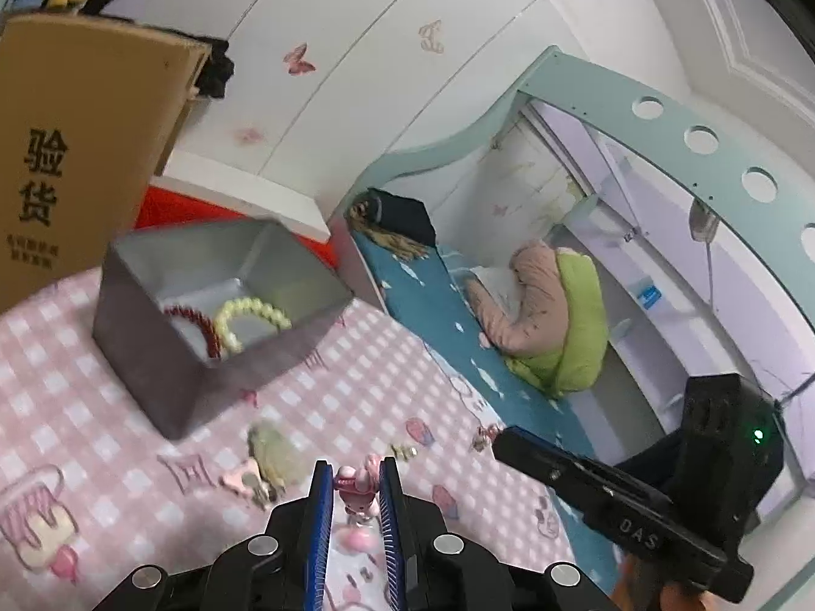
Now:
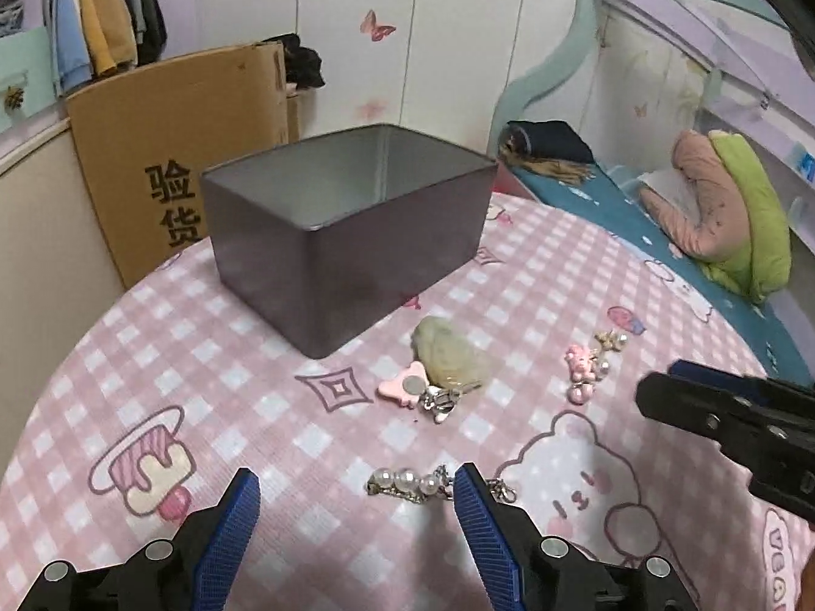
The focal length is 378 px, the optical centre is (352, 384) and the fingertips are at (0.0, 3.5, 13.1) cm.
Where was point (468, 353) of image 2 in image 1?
[290, 456]
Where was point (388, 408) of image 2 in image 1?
[228, 495]
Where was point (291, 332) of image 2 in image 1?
[153, 412]
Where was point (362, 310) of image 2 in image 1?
[209, 401]
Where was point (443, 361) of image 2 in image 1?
[272, 462]
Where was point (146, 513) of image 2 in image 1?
[40, 569]
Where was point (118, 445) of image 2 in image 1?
[2, 497]
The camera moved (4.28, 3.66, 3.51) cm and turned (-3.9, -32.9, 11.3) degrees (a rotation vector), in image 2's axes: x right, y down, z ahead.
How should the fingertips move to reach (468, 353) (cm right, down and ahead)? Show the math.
Match in image 1: (290, 456)
Lens distortion: small
With the camera's turn undone = (290, 456) rotated by (3.9, 32.9, -11.3) degrees = (530, 423)
Disparity in y = 423 - 353 = 70 px
Pixels from centre = 423 - 384 = 39 px
Depth = (focal length × move down - pixels from centre × move ahead) / disparity = (378 × 3.66 - 39 × 3.51) / 70 = (1383.48 - 136.89) / 70 = 1246.59 / 70 = 17.8 cm
Right of the camera ≈ 5.6 cm
Down from the camera ≈ -1.5 cm
Offset = (right, down, depth) - fingertips = (5.6, -1.5, 17.8) - (0.0, 3.5, 13.1) = (5.6, -5.0, 4.7) cm
Is that point where the fingertips would close? no
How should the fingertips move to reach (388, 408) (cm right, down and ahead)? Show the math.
Match in image 1: (228, 495)
Lens distortion: too large to triangulate
Depth by eye ≈ 16.2 cm
Right of the camera = (x - centre x) × depth / focal length = (388 - 352) × 16.2 / 378 = 1.5 cm
Down from the camera = (y - centre y) × depth / focal length = (408 - 384) × 16.2 / 378 = 1.0 cm
Offset = (right, down, depth) - fingertips = (1.5, 1.0, 16.2) - (0.0, 3.5, 13.1) = (1.5, -2.5, 3.1) cm
Is that point where the fingertips would close? no
